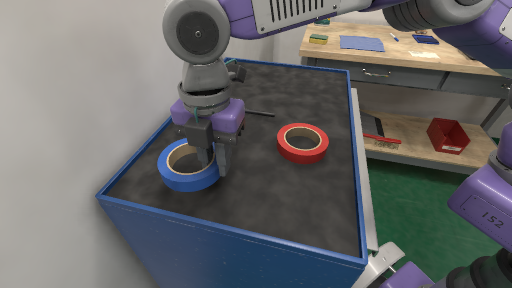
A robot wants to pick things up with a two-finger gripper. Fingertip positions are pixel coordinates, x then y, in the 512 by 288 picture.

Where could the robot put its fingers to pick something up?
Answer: [[312, 146], [332, 149]]

